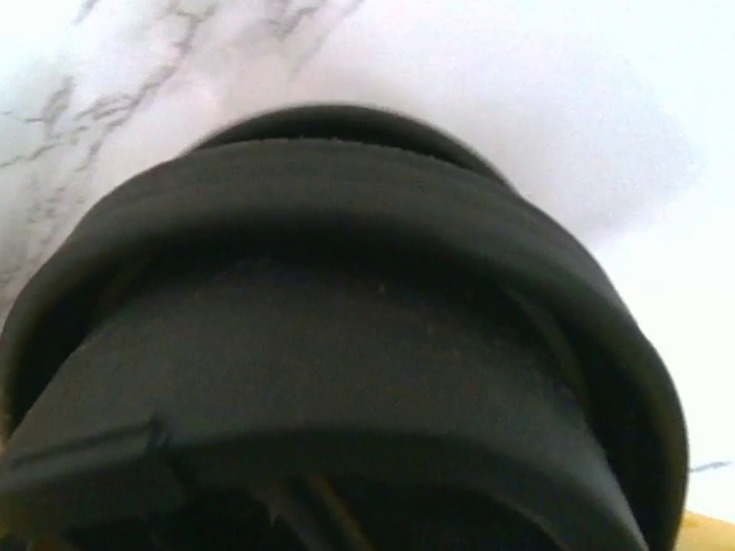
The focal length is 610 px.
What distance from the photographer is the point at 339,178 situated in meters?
0.067

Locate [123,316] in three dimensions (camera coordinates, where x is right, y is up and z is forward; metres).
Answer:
(-0.027, -0.005, 0.066)

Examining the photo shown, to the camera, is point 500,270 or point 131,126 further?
point 131,126

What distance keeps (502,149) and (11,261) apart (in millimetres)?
135

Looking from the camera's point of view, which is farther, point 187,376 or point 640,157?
point 640,157

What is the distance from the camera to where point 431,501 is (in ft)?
0.205

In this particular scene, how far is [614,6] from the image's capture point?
13.4 centimetres

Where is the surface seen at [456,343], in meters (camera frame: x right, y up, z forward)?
(0.009, -0.007, 0.060)

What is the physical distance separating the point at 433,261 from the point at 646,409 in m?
0.031

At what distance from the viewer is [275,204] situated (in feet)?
0.213

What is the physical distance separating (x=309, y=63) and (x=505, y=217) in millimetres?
90

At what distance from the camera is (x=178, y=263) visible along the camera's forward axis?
0.069 metres

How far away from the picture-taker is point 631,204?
142 millimetres

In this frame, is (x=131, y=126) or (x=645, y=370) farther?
(x=131, y=126)

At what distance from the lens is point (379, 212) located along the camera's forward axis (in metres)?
0.065

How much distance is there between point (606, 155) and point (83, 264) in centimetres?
11.6

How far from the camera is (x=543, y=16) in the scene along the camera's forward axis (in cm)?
13.6

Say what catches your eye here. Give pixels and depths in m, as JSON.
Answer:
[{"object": "lid", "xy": [335, 376], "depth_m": 0.053}]
